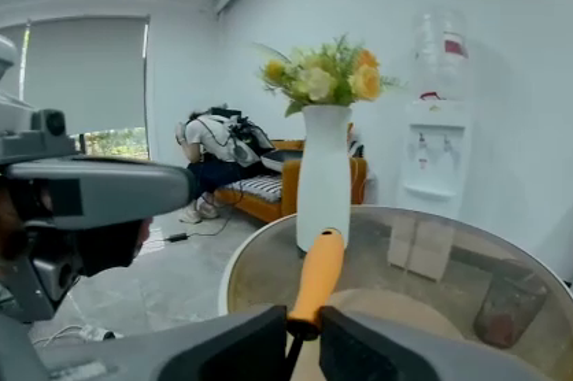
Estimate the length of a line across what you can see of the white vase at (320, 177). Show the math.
Actual size ≈ 7.7 cm
Edge pixels: (301, 177), (350, 179)
Size in the image = sqrt((350 - 301)^2 + (179 - 177)^2) = 49 px
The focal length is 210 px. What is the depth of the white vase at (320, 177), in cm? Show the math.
Depth = focal length * actual size / size in the image = 210 * 7.7 / 49 = 33.0 cm
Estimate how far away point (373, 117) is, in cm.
132.9
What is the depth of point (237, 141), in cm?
136.3
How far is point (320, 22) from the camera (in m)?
1.432
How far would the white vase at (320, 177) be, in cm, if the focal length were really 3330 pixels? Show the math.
Depth = focal length * actual size / size in the image = 3330 * 7.7 / 49 = 523.3 cm
